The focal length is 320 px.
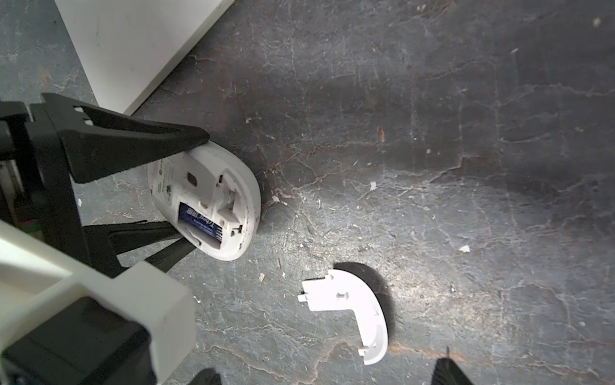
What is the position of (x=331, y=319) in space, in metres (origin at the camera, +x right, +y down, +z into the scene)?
(0.015, 0.074, 0.196)

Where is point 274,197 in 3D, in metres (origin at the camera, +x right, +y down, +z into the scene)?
(-0.020, 0.003, 0.202)

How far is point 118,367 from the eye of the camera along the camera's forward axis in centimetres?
9.6

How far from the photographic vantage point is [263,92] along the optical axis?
19.3 cm

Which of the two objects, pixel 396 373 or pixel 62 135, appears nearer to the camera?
pixel 62 135

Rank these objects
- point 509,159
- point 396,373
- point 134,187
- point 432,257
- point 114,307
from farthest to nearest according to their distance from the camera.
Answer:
point 134,187, point 396,373, point 432,257, point 509,159, point 114,307

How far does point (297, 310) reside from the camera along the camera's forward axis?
0.209 metres

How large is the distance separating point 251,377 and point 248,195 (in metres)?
0.142

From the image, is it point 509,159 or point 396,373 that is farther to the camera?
point 396,373

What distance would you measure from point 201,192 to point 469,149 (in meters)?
0.149

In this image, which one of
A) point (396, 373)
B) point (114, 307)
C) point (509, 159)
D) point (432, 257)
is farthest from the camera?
point (396, 373)

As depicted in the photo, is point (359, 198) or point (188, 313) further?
point (359, 198)

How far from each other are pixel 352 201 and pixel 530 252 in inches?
3.41

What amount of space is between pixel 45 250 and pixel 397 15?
6.65 inches

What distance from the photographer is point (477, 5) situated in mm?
134

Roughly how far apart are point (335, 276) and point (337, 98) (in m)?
0.093

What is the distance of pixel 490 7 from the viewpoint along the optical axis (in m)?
0.132

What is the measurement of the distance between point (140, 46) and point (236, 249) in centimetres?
14.2

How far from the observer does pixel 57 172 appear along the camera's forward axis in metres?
0.139

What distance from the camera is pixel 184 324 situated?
0.122 meters

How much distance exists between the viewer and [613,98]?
11.6cm

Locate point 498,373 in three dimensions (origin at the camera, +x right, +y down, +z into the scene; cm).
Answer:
(9.5, 8.4, 15.0)

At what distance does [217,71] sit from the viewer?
209 millimetres
